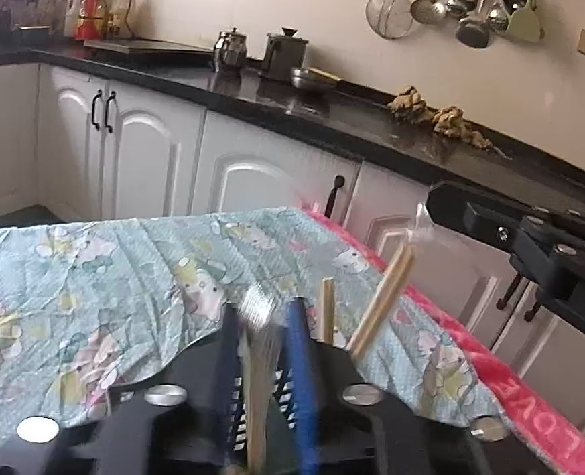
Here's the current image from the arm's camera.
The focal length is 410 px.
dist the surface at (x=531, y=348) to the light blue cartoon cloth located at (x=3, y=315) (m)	0.88
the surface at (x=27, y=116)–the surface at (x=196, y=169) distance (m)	0.82
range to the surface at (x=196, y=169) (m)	0.99
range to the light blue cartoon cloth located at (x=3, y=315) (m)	0.38
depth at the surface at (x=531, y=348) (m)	0.71
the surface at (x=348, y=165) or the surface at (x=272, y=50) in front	surface at (x=348, y=165)
